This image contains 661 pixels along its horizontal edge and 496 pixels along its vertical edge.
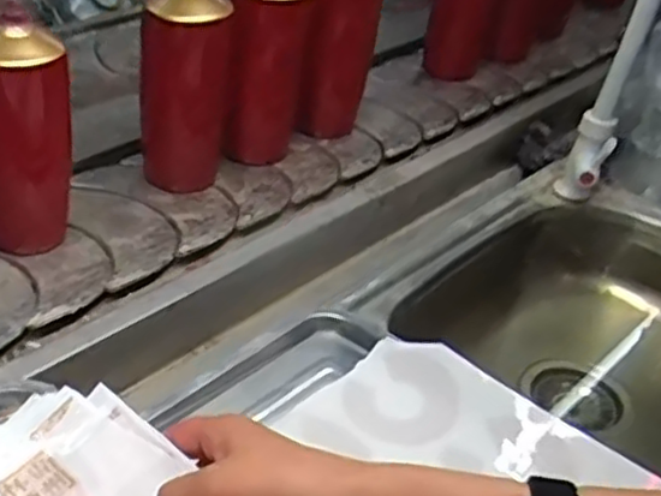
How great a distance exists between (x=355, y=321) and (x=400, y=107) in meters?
0.44

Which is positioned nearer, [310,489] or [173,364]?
[310,489]

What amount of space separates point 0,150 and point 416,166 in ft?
1.44

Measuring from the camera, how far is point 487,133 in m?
1.01

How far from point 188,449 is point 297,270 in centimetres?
36.2

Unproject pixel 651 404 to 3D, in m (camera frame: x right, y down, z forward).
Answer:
(0.319, 0.159, 0.853)

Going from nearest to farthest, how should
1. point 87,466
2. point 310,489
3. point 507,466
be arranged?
1. point 310,489
2. point 87,466
3. point 507,466

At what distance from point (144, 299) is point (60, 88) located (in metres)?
0.18

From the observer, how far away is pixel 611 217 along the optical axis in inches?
38.37

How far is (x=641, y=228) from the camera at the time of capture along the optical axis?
96.4 centimetres

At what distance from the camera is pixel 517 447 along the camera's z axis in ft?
1.93

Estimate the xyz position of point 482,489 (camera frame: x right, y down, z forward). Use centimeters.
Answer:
(7.0, 11.2, 37.7)

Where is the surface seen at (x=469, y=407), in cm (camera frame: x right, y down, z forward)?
(10.1, 11.8, 60.6)

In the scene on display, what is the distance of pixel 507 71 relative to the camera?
1190mm

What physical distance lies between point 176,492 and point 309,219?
1.401 ft

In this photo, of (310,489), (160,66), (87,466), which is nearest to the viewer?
(310,489)

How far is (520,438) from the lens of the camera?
1.972ft

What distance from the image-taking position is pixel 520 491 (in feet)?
1.24

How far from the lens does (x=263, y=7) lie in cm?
80.4

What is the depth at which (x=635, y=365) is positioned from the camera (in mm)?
867

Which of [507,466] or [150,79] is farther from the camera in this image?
[150,79]

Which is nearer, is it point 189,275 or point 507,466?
point 507,466

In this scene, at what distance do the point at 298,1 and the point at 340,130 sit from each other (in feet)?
0.60
